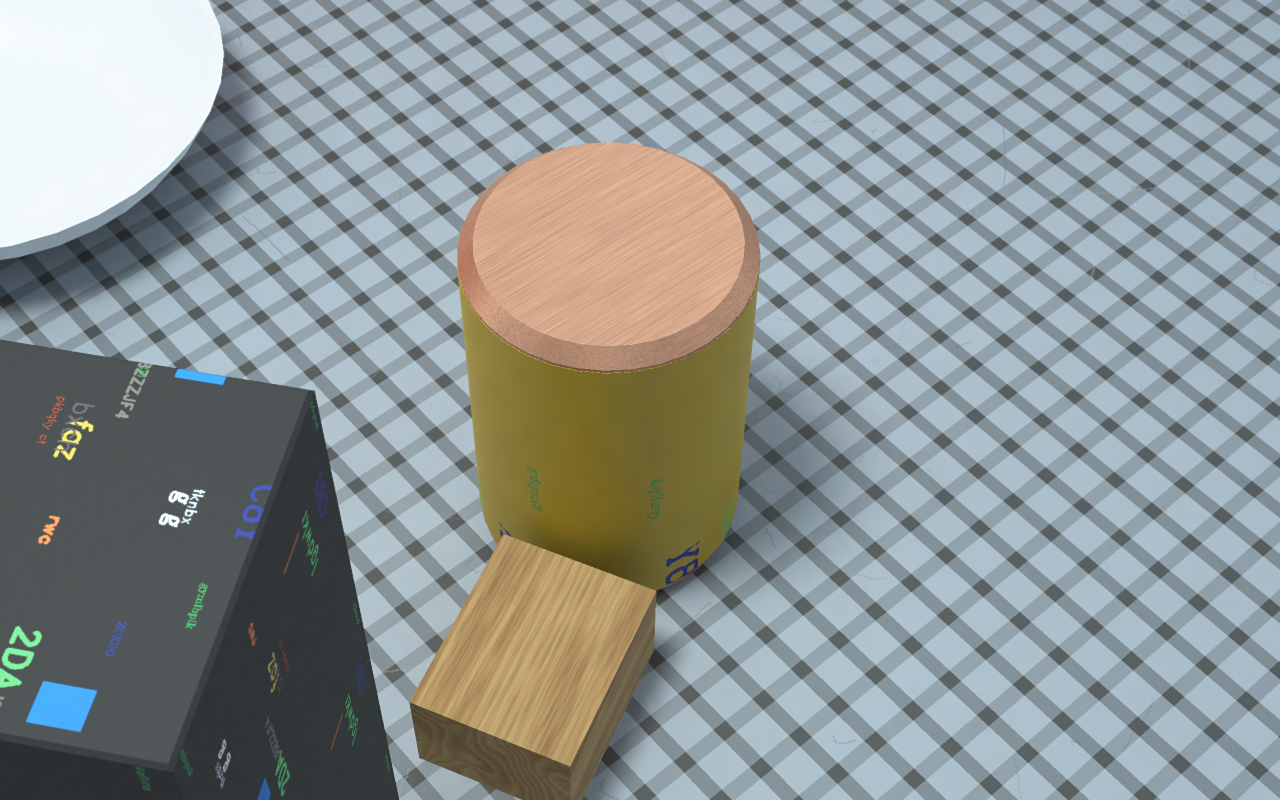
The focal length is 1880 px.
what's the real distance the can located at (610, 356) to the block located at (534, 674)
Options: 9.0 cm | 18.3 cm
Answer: 9.0 cm
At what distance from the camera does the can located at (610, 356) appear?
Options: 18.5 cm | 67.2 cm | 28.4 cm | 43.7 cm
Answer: 43.7 cm
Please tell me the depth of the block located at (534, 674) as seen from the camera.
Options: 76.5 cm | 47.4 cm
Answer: 47.4 cm
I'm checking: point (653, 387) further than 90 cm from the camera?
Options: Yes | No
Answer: No
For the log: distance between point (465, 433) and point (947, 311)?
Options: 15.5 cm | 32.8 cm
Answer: 15.5 cm
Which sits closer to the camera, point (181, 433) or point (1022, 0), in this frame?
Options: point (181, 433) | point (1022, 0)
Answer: point (181, 433)
